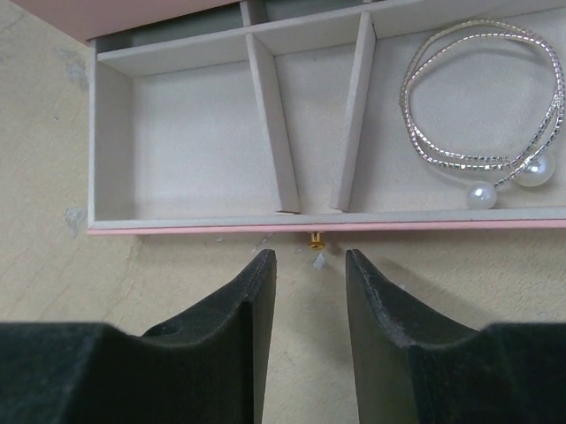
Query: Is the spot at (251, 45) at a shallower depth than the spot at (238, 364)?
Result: Nope.
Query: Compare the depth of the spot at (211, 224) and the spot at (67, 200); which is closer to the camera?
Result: The spot at (211, 224).
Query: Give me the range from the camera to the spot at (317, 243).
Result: 0.164m.
